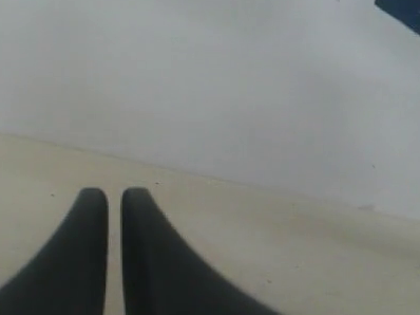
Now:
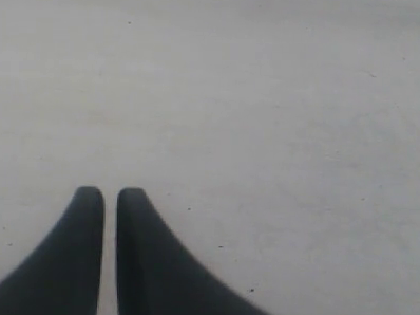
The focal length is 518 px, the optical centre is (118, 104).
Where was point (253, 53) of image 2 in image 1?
hidden
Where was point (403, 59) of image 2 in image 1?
[290, 277]
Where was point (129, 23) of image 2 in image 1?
[50, 197]
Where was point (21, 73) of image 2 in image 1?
out of view
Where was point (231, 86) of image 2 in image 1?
hidden
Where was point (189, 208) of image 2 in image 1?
out of view
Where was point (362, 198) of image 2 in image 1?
out of view
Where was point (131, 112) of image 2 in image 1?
hidden
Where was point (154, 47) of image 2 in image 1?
hidden
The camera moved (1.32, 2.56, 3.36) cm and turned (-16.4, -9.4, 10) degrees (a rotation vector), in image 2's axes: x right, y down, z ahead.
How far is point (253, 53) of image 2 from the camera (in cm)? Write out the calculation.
Same point in image 1: hidden, so can't triangulate
Depth by eye ≈ 51.0 cm
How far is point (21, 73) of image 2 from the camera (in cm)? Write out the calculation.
Same point in image 1: out of view, so can't triangulate
Depth by eye ≈ 48.2 cm
